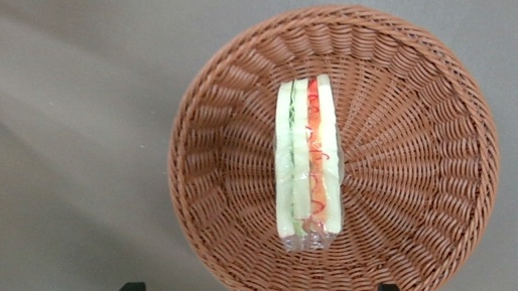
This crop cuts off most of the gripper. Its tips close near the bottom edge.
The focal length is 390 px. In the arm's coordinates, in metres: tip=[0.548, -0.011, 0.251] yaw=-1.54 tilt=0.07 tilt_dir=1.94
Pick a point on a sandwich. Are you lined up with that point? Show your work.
Sandwich: pixel (310, 169)
Spot straight below the gripper: (288, 202)
Gap right in the picture ≈ 0.016 m
Gap up in the picture ≈ 0.022 m
Picture right, in the arm's axes = (cos(yaw), sin(yaw)) = (cos(-1.54), sin(-1.54)) = (0.031, -1.000)
Picture up, in the arm's axes = (-sin(yaw), cos(yaw)) = (1.000, 0.031)
Move = gap right × picture right + gap up × picture up = 0.016 × (0.031, -1.000) + 0.022 × (1.000, 0.031) = (0.022, -0.015) m
New position = tip + move = (0.548, -0.011) + (0.022, -0.015) = (0.570, -0.026) m
Length of the move = √(0.022² + (-0.015)²) = 0.027 m
Lined up (within 0.02 m)? 0.027 ≥ 0.02, so no
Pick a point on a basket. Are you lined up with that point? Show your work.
Basket: pixel (422, 169)
Spot straight below the gripper: (288, 202)
Gap right in the picture ≈ 0.123 m
Gap up in the picture ≈ 0.003 m
Picture right, in the arm's axes = (cos(yaw), sin(yaw)) = (cos(-1.54), sin(-1.54)) = (0.031, -1.000)
Picture up, in the arm's axes = (-sin(yaw), cos(yaw)) = (1.000, 0.031)
Move = gap right × picture right + gap up × picture up = 0.123 × (0.031, -1.000) + 0.003 × (1.000, 0.031) = (0.007, -0.123) m
New position = tip + move = (0.548, -0.011) + (0.007, -0.123) = (0.555, -0.134) m
Length of the move = √(0.007² + (-0.123)²) = 0.123 m
Lined up (within 0.02 m)? 0.123 ≥ 0.02, so no
